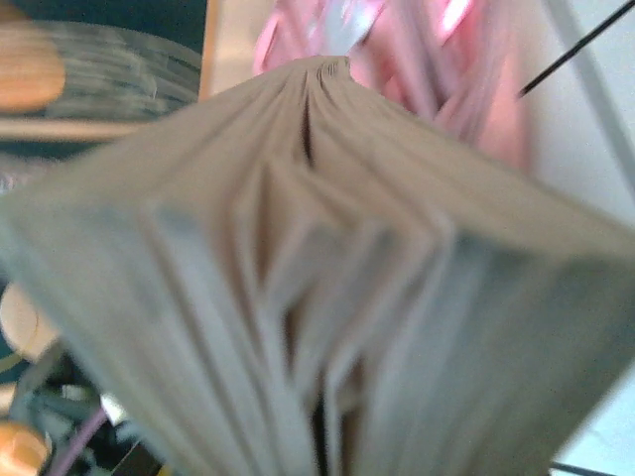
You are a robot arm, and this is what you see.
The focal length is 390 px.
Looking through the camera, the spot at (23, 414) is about 30.9 centimeters away.
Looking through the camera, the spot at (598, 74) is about 17.9 centimeters away.
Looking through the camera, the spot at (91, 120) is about 70.2 centimeters away.
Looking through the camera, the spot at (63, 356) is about 30.7 centimeters away.
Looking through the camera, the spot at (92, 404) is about 31.3 centimeters away.
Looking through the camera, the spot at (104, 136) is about 75.3 centimeters away.
